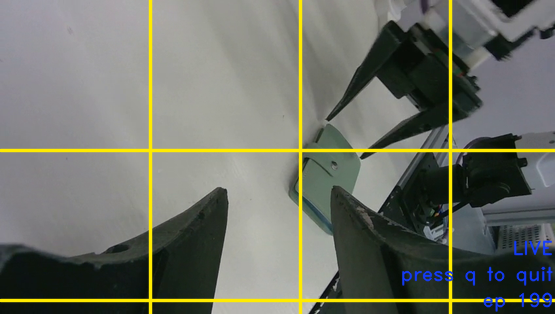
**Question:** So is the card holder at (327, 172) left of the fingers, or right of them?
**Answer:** I'd say right.

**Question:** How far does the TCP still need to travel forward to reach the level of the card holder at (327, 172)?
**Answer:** About 3.8 inches along the axis.

